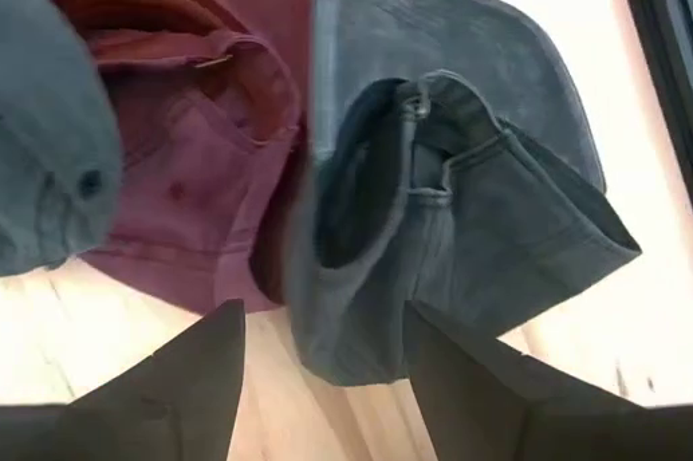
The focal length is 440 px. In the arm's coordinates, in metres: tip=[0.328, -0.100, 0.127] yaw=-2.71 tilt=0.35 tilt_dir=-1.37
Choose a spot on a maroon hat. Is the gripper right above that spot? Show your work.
Maroon hat: at (200, 85)
Going straight down, the gripper lands at: (303, 292)
Offset right in the image ≈ -0.045 m
Offset up in the image ≈ 0.098 m
Image right, in the arm's axes = (cos(yaw), sin(yaw)) = (cos(-2.71), sin(-2.71)) = (-0.908, -0.418)
Image up, in the arm's axes = (-sin(yaw), cos(yaw)) = (0.418, -0.908)
Move = offset right × image right + offset up × image up = -0.045 × (-0.908, -0.418) + 0.098 × (0.418, -0.908) = (0.082, -0.070) m
Target = tip + move = (0.328, -0.100) + (0.082, -0.070) = (0.410, -0.170) m
Distance to move = √(0.082² + (-0.070)²) = 0.108 m
Lined up (within 0.02 m)? 0.108 ≥ 0.02, so no
